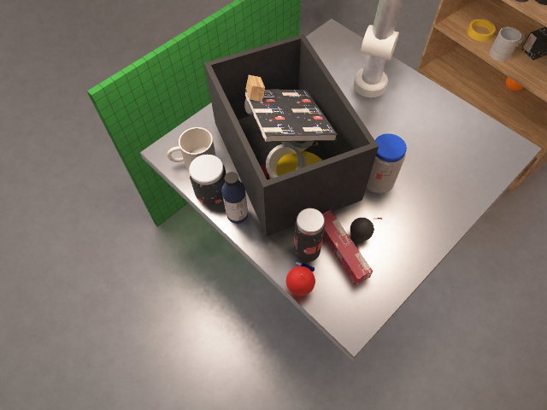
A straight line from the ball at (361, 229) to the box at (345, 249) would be 6.1 cm long.
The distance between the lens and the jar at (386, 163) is 103.7 cm.
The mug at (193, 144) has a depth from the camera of 121.0 cm.
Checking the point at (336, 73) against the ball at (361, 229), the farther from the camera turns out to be the point at (336, 73).
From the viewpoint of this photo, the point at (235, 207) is 104.5 cm away.
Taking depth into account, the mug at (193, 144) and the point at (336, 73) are 49.0 cm apart.
